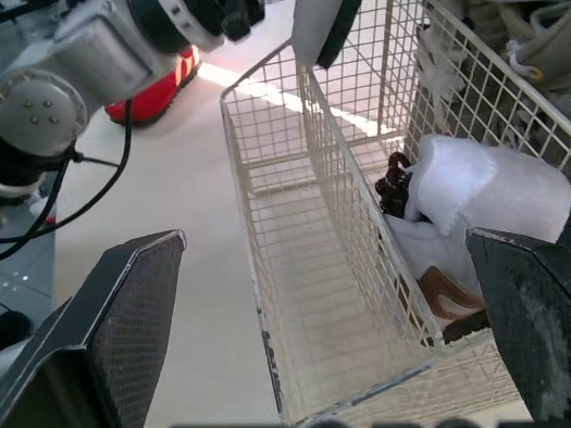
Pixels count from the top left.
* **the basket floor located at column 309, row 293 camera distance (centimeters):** 34
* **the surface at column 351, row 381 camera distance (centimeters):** 29
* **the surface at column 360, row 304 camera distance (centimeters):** 33
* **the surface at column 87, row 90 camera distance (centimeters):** 27
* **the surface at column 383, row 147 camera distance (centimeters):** 42
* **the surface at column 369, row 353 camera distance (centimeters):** 30
